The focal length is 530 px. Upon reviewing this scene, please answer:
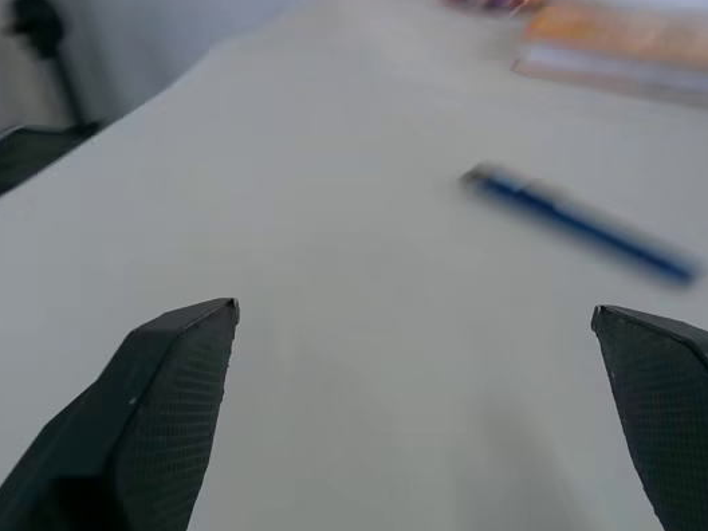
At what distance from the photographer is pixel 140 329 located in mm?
77

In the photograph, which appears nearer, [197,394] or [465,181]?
[197,394]

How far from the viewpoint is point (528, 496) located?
0.127 m

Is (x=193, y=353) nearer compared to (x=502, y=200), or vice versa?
(x=193, y=353)

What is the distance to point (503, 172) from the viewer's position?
267 millimetres

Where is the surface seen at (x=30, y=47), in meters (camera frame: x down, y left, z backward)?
(-0.355, 0.526, -0.894)

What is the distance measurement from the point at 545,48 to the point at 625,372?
40.5cm

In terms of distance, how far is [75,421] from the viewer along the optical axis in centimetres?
6.2

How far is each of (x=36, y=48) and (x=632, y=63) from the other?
896mm

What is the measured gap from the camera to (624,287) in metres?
0.197

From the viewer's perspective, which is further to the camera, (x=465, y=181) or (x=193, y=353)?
(x=465, y=181)

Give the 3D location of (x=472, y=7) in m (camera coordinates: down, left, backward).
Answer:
(-0.257, -0.118, -0.527)

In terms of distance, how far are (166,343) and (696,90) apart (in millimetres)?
409

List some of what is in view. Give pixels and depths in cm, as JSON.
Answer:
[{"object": "blue cutter", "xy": [577, 223], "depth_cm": 22.9}]

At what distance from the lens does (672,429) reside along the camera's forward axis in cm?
7.3

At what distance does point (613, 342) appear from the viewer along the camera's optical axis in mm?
94

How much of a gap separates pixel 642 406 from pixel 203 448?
71 millimetres

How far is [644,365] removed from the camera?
3.24 inches
